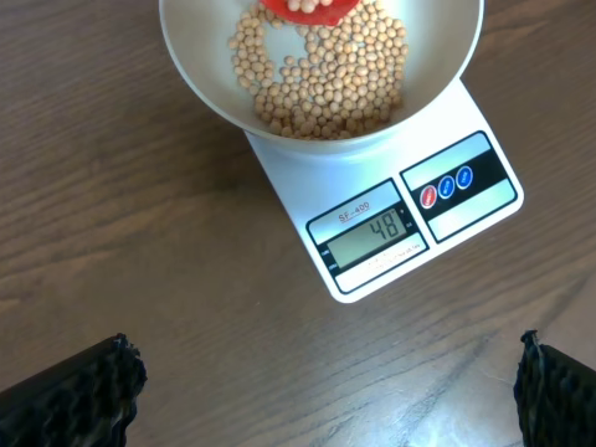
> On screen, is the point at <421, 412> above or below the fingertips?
In the picture, the point at <421, 412> is below the fingertips.
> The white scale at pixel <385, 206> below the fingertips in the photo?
No.
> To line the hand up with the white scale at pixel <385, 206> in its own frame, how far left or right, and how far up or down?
The gripper should go 1.4in to the right and 1.5in down.
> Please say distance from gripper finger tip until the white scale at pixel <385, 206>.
Around 7.4in to the white scale at pixel <385, 206>.
